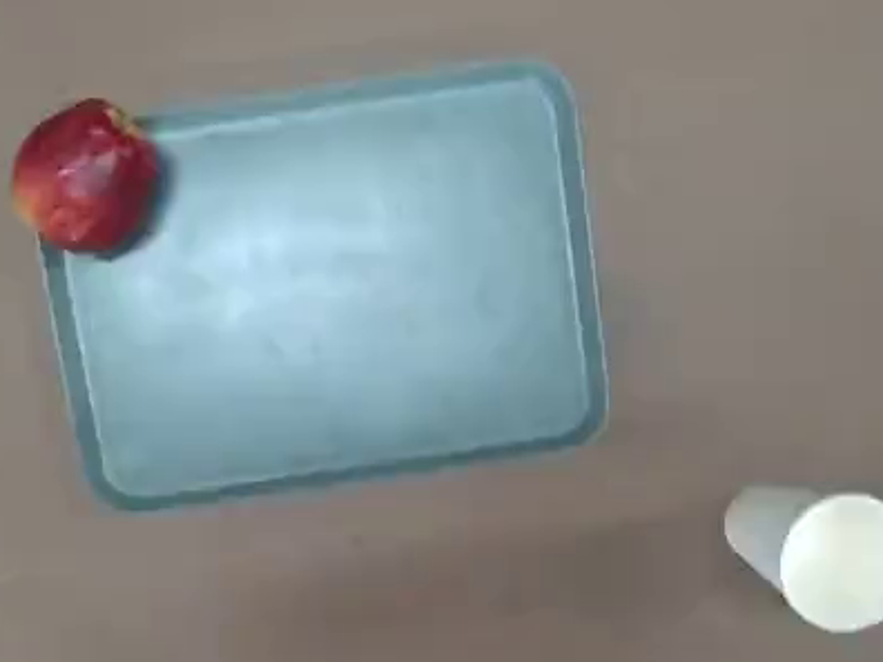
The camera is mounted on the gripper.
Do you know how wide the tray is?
9.9 in
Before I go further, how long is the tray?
14.0 in
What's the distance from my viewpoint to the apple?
20.2 in
